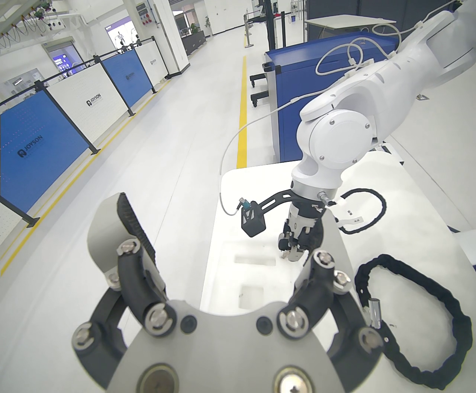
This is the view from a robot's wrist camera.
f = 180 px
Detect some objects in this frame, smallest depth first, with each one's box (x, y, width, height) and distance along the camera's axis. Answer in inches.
1. white board: [200, 151, 276, 242]; 16.1 in
2. blue metal cabinet: [264, 32, 134, 130]; 35.4 in
3. black stanchion post: [34, 81, 66, 74]; 83.7 in
4. white barrier panel: [48, 64, 79, 79]; 113.1 in
5. blue barrier panel: [103, 50, 49, 57]; 147.4 in
6. white barrier panel: [135, 41, 33, 45]; 176.4 in

